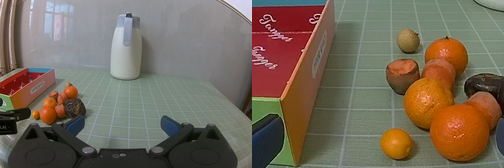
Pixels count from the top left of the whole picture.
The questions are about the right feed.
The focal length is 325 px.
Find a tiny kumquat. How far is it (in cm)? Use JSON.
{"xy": [396, 144], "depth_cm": 21.6}
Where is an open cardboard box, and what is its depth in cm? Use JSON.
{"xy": [305, 70], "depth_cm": 24.6}
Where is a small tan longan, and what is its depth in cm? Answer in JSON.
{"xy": [407, 40], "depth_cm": 36.4}
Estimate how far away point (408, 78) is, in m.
0.287
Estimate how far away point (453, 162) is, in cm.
21.7
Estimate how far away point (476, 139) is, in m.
0.206
